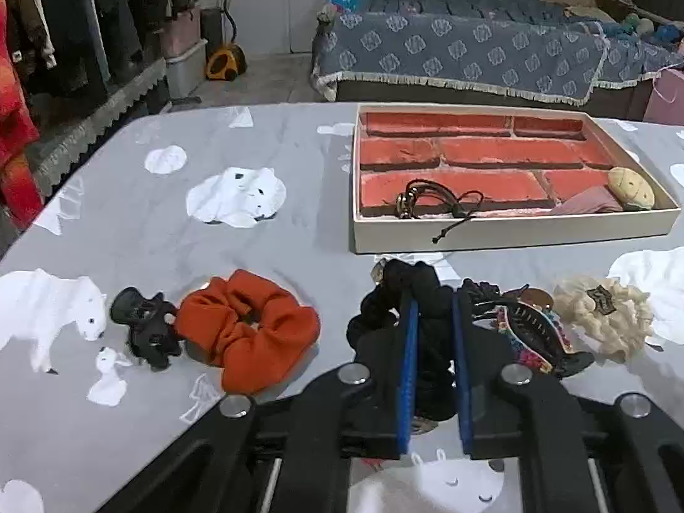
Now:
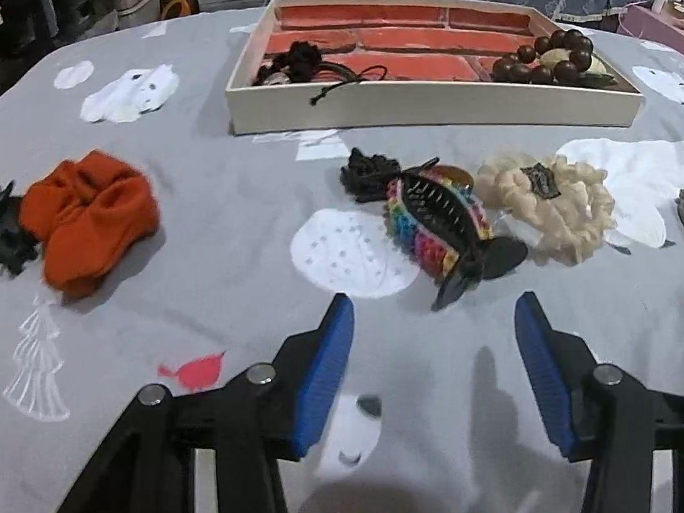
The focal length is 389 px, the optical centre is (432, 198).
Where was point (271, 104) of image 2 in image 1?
[393, 234]
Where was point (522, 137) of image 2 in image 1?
[585, 254]
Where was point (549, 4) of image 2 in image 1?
[587, 72]
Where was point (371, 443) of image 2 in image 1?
[498, 489]
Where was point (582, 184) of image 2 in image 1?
[631, 302]
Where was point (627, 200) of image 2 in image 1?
[663, 306]
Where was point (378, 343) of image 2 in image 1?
hidden
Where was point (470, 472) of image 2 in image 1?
hidden
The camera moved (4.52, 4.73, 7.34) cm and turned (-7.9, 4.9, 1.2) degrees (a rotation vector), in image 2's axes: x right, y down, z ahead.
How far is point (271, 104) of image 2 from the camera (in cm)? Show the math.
In image 1: (393, 234)
Lens distortion: too large to triangulate
Estimated depth ~ 23.0 cm
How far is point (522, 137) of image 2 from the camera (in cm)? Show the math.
In image 1: (585, 254)
Lens distortion: too large to triangulate
Estimated depth ~ 27.5 cm
